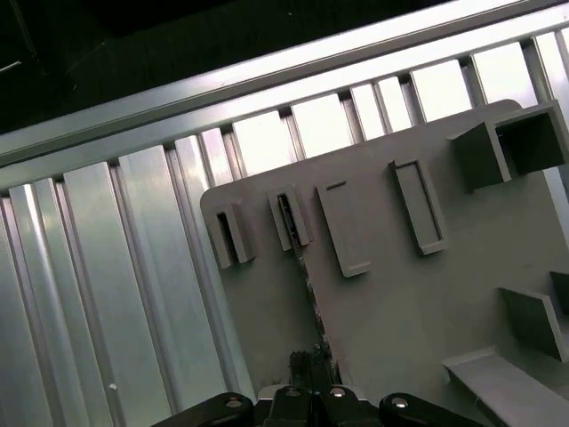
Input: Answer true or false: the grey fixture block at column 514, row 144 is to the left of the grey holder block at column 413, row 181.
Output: False.
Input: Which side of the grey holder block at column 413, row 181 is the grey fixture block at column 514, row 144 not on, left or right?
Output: Left.
